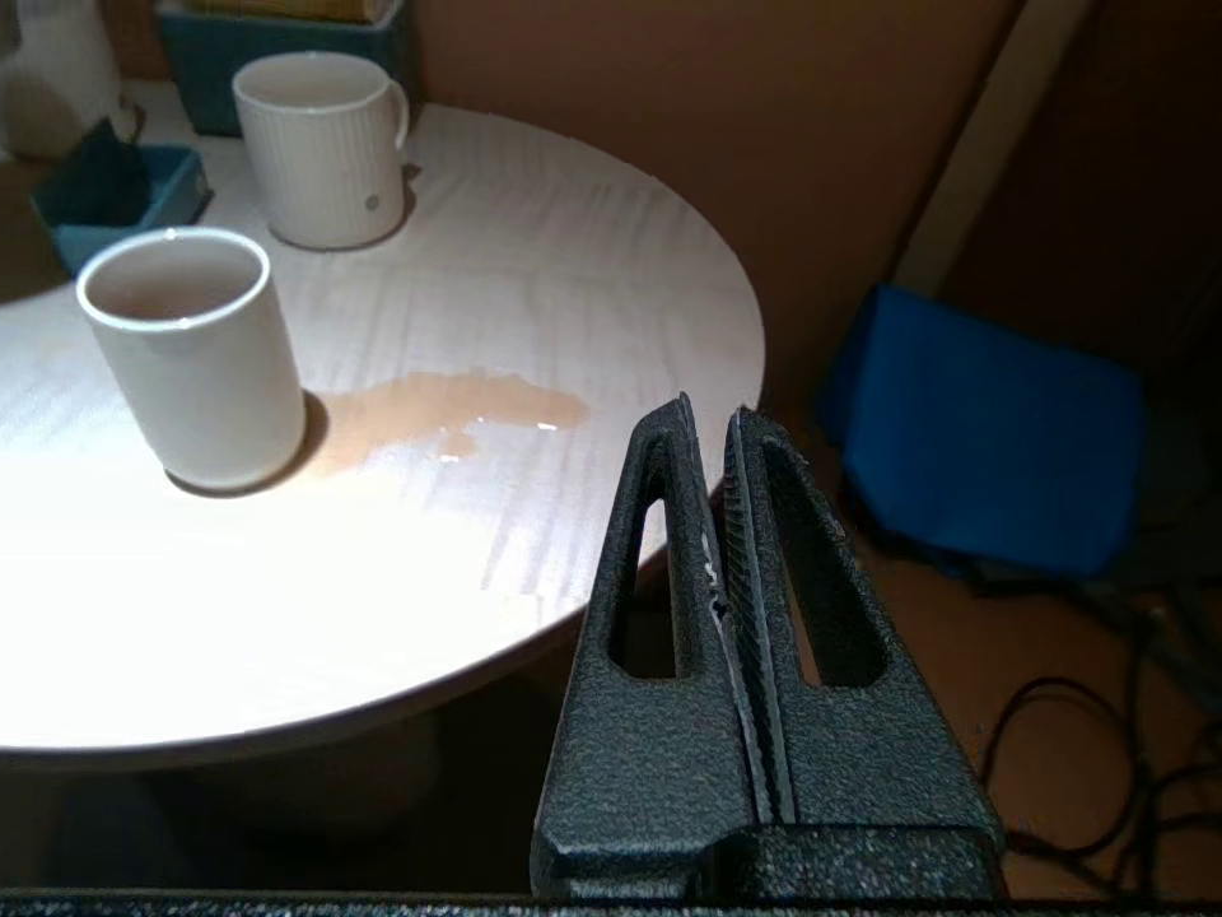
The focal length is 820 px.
### If the camera turned away from the cup by mistake, from which edge of the view would the cup leave, right or left?
left

### Want the spill closer to the image centre? Push it from which side, left or right?
left

### If this photo were mirrored left to right, would the spill end up on the left half?
no

